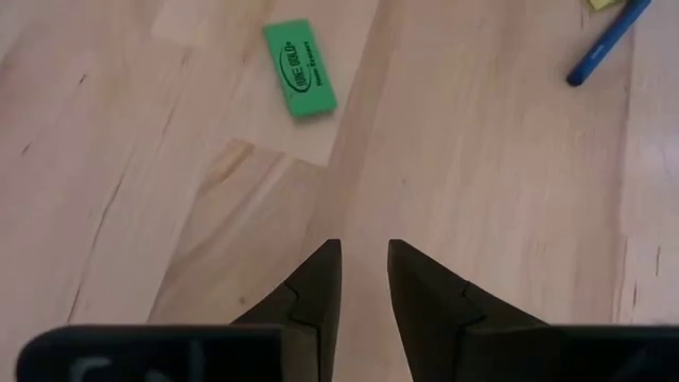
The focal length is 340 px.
The photo places the green eraser seen at 299,68 at a depth of 15.1 centimeters.
The straight-line distance between the point at 183,58 and the green eraser seen at 299,68 is 5.1 centimeters.
Compared with the point at 183,58, the point at 562,61 is farther from the lens by 2.7 centimeters.
A string stretched from the point at 99,106 to the point at 220,161 would measure 5.5 centimeters.
Measured from the camera, the closer of the point at 537,109 and the point at 220,161 is the point at 220,161.
As far as I can tell, the point at 280,212 is 14.0 centimeters from the camera.
The distance between the lens and the point at 99,106 is 14.0 centimeters.
Straight-line distance, the point at 537,109 to the point at 646,257: 8.5 centimeters.
